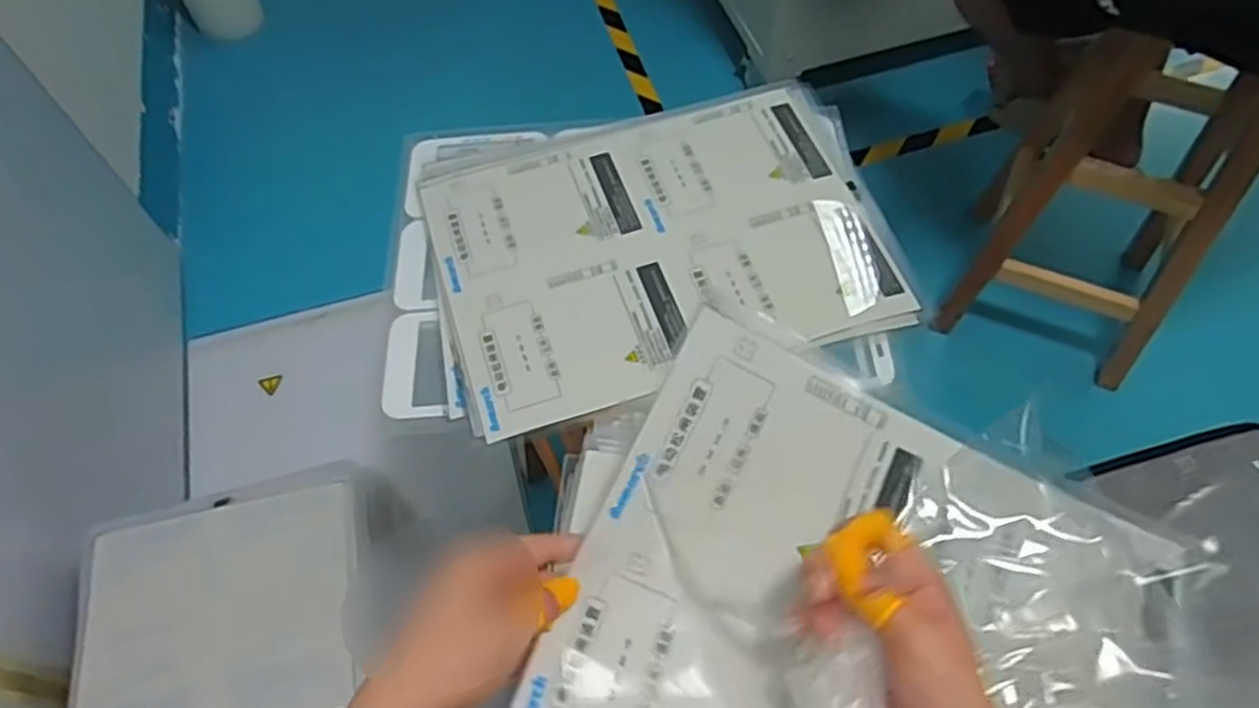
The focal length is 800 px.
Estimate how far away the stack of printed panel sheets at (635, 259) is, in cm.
70.8
